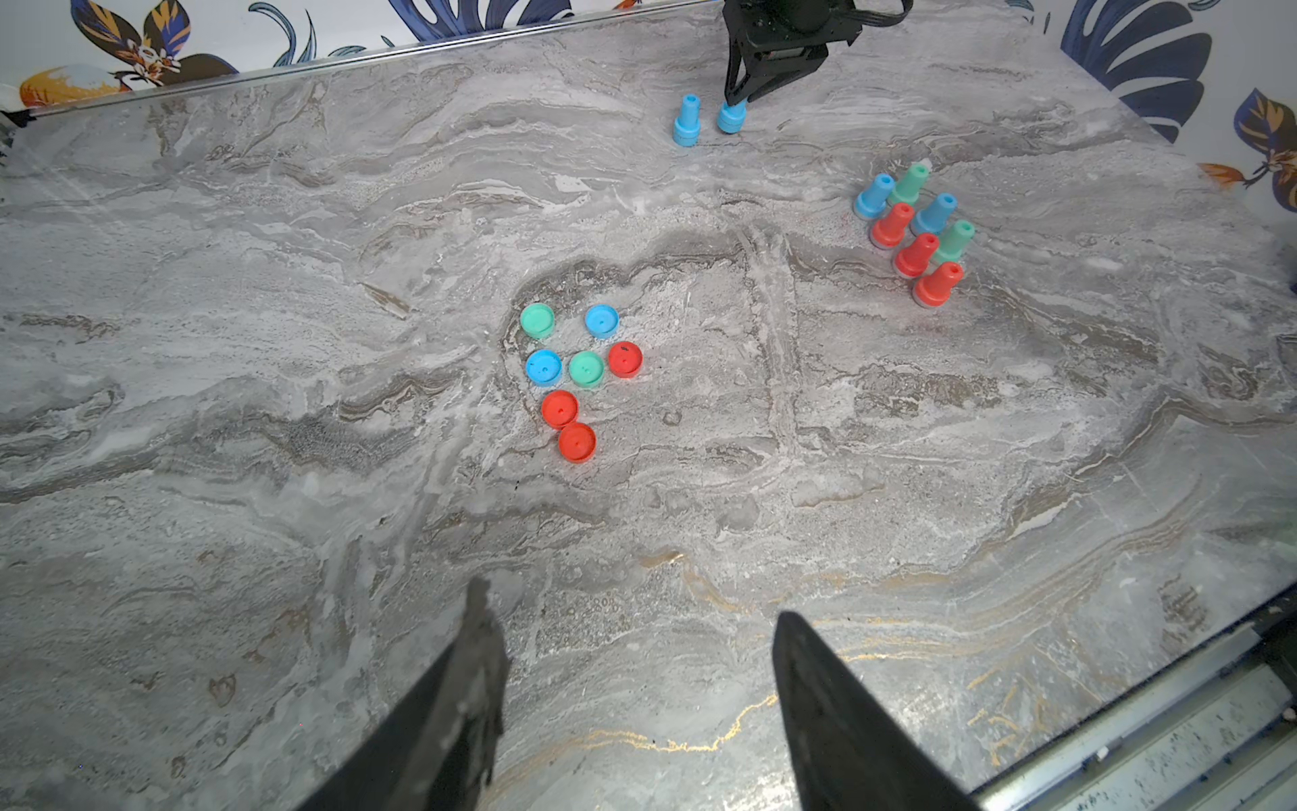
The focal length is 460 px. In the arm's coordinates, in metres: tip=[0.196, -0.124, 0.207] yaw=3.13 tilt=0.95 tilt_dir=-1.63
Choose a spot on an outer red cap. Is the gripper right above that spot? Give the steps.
Outer red cap: pixel (561, 407)
Spot straight below the gripper: (616, 634)
Offset right in the image: about -0.043 m
Offset up in the image: about 0.137 m
Image right, in the arm's axes = (cos(yaw), sin(yaw)) = (cos(3.13), sin(3.13)) = (-1.000, 0.012)
Image up, in the arm's axes = (-sin(yaw), cos(yaw)) = (-0.012, -1.000)
Move = offset right * image right + offset up * image up = -0.043 * (-1.000, 0.012) + 0.137 * (-0.012, -1.000) = (0.041, -0.138) m
Goal = tip + move = (0.196, -0.124) + (0.041, -0.138) = (0.237, -0.262) m
Length of the move = sqrt(0.041^2 + (-0.138)^2) = 0.144 m
Lined up (within 0.02 m)? 0.144 >= 0.02, so no
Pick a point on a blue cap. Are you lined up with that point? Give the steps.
Blue cap: pixel (542, 364)
Spot straight below the gripper: (616, 634)
Offset right in the image: about -0.059 m
Offset up in the image: about 0.168 m
Image right, in the arm's axes = (cos(yaw), sin(yaw)) = (cos(3.13), sin(3.13)) = (-1.000, 0.012)
Image up, in the arm's axes = (-sin(yaw), cos(yaw)) = (-0.012, -1.000)
Move = offset right * image right + offset up * image up = -0.059 * (-1.000, 0.012) + 0.168 * (-0.012, -1.000) = (0.057, -0.169) m
Goal = tip + move = (0.196, -0.124) + (0.057, -0.169) = (0.253, -0.293) m
Length of the move = sqrt(0.057^2 + (-0.169)^2) = 0.178 m
Lined up (within 0.02 m)? 0.178 >= 0.02, so no
